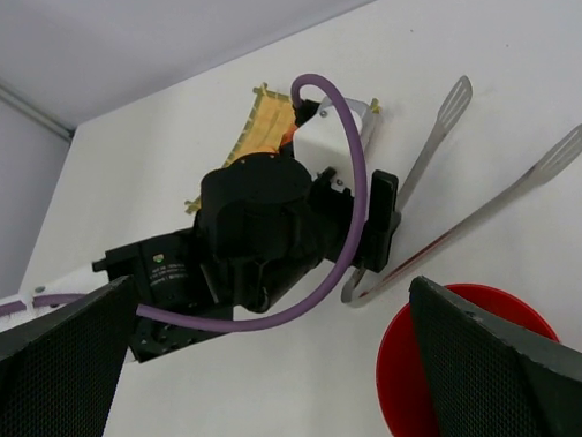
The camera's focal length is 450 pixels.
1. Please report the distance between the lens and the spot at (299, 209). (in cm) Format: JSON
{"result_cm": 28.9}
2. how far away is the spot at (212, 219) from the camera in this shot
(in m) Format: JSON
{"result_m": 0.282}
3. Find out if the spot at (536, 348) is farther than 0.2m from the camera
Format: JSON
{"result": false}
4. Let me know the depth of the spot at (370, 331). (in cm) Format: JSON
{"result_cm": 45.0}
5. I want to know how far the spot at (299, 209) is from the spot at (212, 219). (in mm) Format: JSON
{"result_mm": 55}
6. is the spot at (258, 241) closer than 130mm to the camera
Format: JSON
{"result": false}
